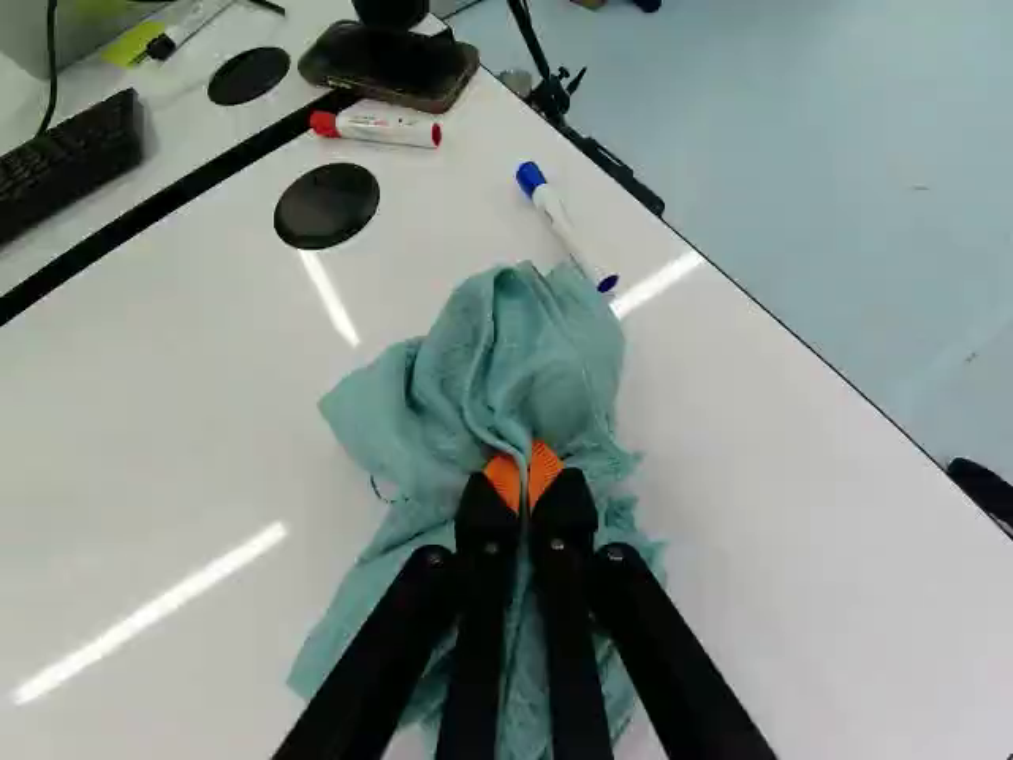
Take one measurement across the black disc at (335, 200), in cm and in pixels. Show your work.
Actual size ≈ 8.8 cm
Opposite edges: (278, 230), (375, 181)
Size in the image = √((375 - 278)² + (230 - 181)²) = 109 px
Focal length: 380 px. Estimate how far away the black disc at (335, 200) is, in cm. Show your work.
Depth = focal length × actual size / size in the image = 380 × 8.8 / 109 = 30.7 cm
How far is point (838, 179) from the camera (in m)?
1.197
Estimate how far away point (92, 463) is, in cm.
25.0
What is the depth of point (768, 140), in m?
1.276
